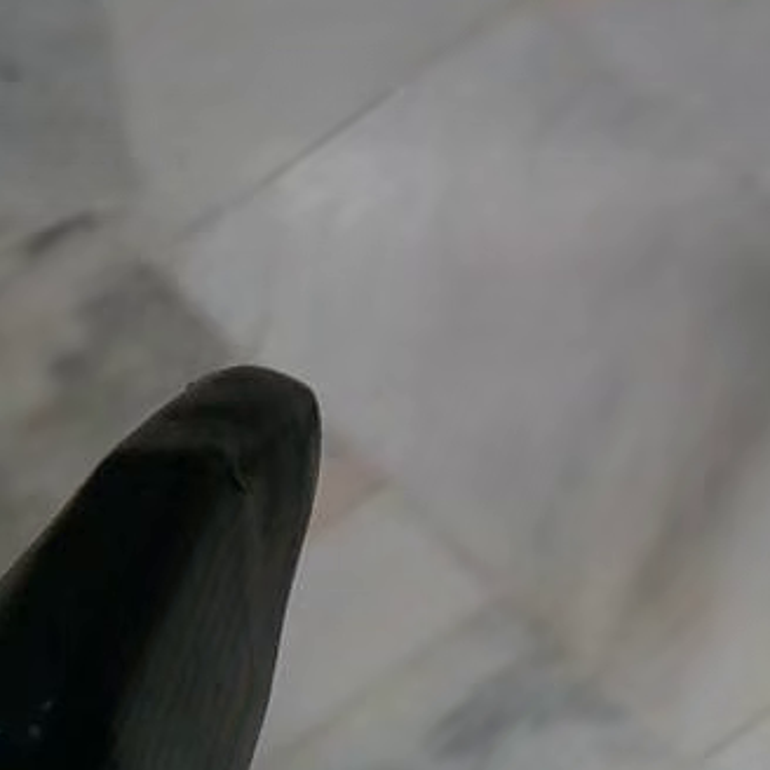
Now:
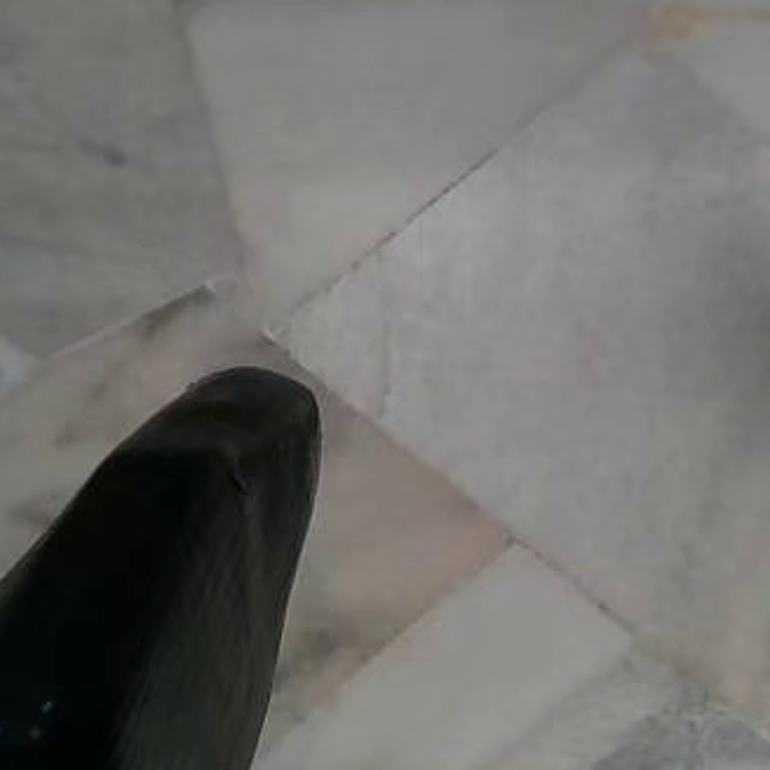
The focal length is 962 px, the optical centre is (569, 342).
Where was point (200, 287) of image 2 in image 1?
[88, 210]
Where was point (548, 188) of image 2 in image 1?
[437, 135]
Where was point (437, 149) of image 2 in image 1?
[331, 88]
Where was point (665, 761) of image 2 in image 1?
[516, 714]
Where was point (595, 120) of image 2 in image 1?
[487, 71]
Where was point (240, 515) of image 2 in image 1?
on the gripper
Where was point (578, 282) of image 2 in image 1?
[461, 231]
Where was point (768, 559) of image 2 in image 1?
[629, 519]
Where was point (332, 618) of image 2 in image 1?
hidden
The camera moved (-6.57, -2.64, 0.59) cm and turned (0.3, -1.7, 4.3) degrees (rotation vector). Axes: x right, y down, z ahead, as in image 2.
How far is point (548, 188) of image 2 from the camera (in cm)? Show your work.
Same point in image 1: (437, 135)
Lens distortion: small
With the camera's turn undone = (437, 135) rotated by (-0.3, 1.7, -4.3) degrees = (451, 150)
Disparity in x = 451 - 548 = -97 px
Pixels from centre = 451 - 569 = -118 px
Depth = (focal length × move right - pixels from centre × move ahead) / disparity = (962 × (-6.57) - (-118) × 0.59) / (-97) = (-6320.34 - (-69.62)) / (-97) = -6250.72 / (-97) = 64.4 cm
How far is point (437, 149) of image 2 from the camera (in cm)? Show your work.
Same point in image 1: (331, 88)
Lens distortion: small
With the camera's turn undone = (331, 88) rotated by (-0.3, 1.7, -4.3) degrees = (343, 112)
Disparity in x = 343 - 437 = -94 px
Pixels from centre = 343 - 569 = -226 px
Depth = (focal length × move right - pixels from centre × move ahead) / disparity = (962 × (-6.57) - (-226) × 0.59) / (-94) = (-6320.34 - (-133.34)) / (-94) = -6187 / (-94) = 65.8 cm
